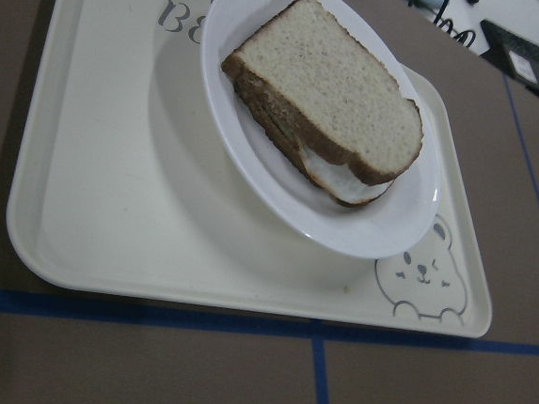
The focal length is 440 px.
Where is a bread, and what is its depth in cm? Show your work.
Location: (323, 83)
Edges: (260, 28), (394, 178)
Size in the image = √((394 − 260)² + (178 − 28)²) = 201 px
True size ≈ 13.0 cm
Distance = focal length × true size / size in the image = 440 × 13.0 / 201 = 28.5 cm
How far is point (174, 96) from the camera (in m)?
0.279
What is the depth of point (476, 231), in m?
0.365
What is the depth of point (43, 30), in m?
0.258
